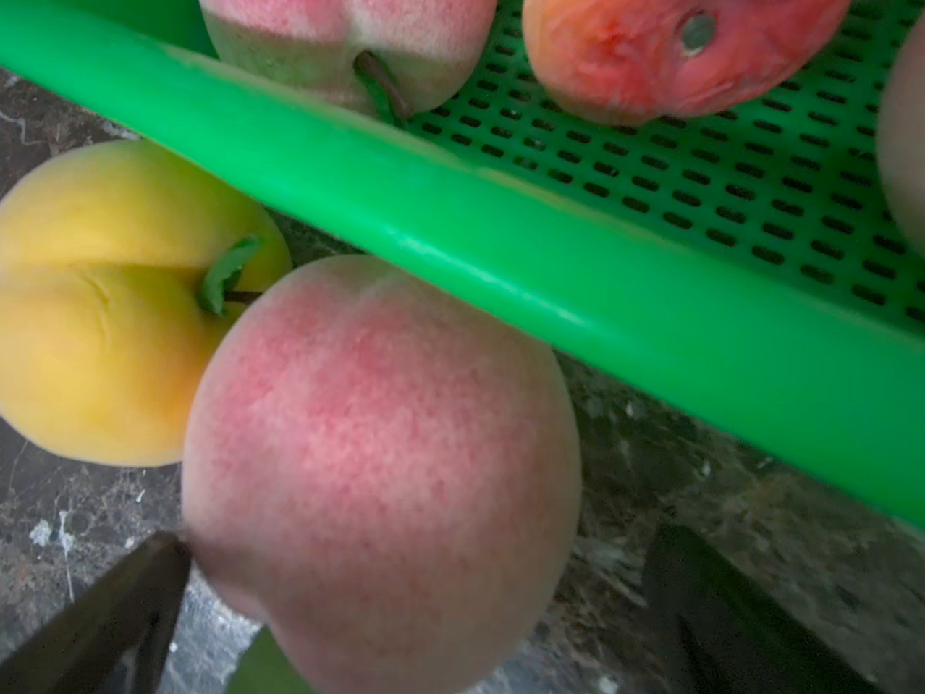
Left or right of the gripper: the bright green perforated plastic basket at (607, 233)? Right
